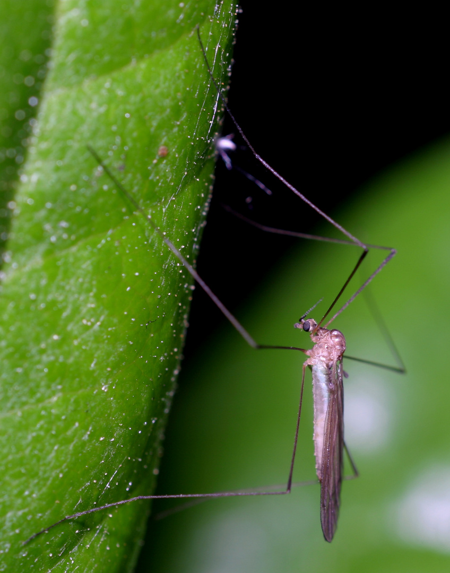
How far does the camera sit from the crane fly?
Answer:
Depth: 3.3 cm.
